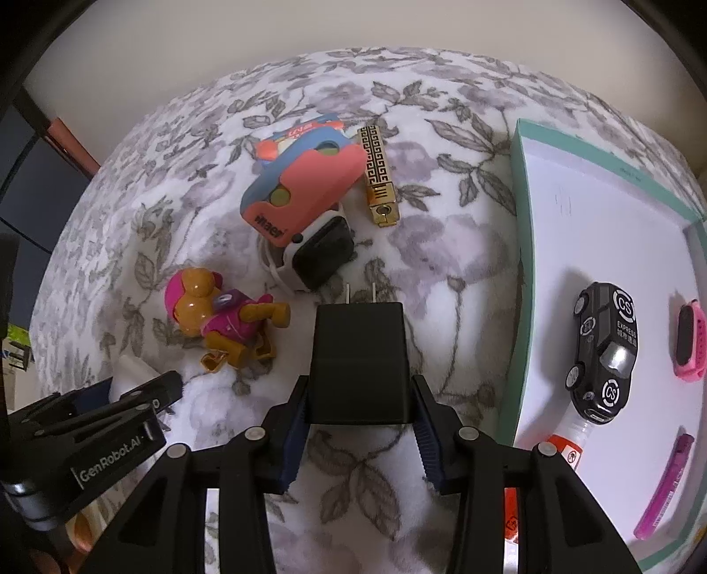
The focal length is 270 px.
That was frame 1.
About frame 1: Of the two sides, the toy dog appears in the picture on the left.
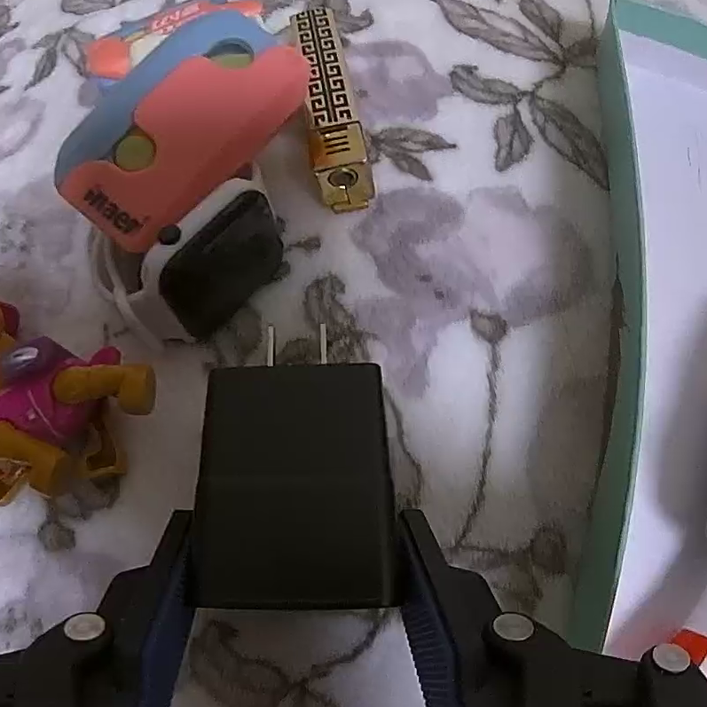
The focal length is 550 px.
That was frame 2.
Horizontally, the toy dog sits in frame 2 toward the left.
